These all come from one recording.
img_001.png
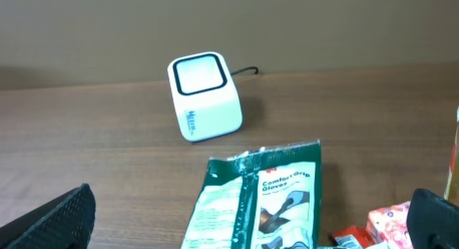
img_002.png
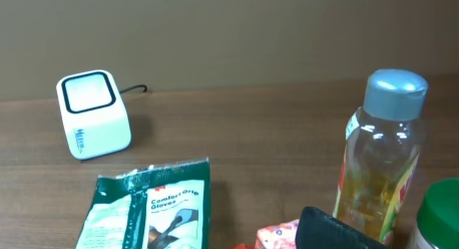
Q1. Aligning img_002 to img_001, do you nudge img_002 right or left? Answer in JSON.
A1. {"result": "right"}

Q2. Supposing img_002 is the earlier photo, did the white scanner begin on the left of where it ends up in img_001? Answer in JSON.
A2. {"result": "yes"}

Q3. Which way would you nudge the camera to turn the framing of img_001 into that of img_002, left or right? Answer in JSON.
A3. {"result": "right"}

